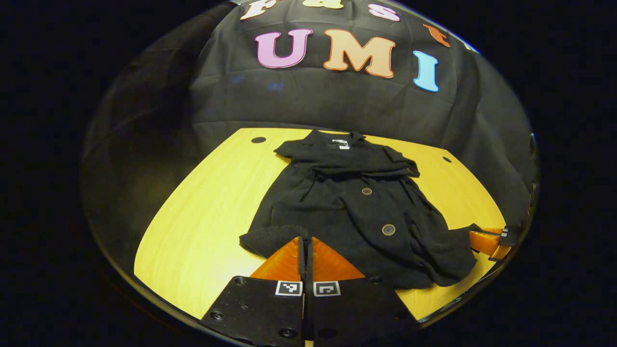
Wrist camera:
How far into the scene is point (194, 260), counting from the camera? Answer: Estimated at 0.143 meters.
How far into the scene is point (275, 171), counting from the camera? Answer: Estimated at 0.336 meters.
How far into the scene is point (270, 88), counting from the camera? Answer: Estimated at 0.629 meters.
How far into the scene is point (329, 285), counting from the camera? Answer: Estimated at 0.061 meters.
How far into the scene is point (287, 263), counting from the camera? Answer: Estimated at 0.093 meters.
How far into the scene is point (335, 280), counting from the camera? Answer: Estimated at 0.073 meters.
